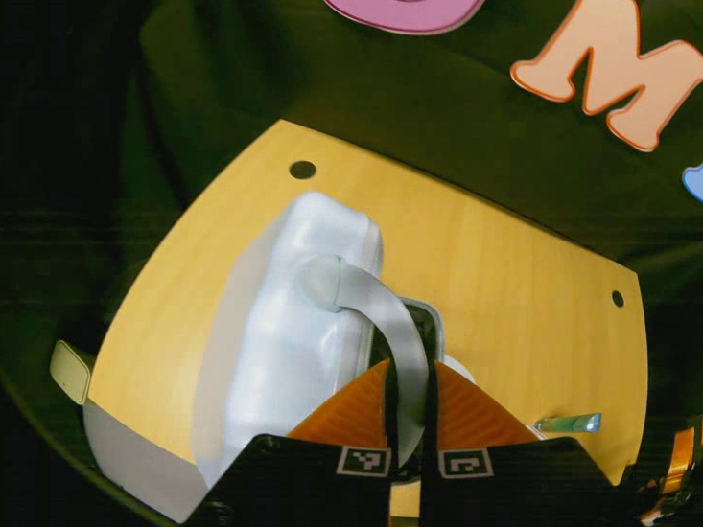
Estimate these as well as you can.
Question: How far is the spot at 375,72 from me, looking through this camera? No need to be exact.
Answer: 44 cm

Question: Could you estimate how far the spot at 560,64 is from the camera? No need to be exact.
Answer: 29 cm

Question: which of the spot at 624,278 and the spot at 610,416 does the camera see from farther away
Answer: the spot at 624,278

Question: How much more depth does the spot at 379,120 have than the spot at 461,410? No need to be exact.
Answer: 44 cm

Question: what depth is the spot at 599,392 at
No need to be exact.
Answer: 43 cm

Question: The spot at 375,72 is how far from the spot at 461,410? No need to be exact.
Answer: 55 cm

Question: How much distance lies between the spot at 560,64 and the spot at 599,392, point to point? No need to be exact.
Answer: 72 cm

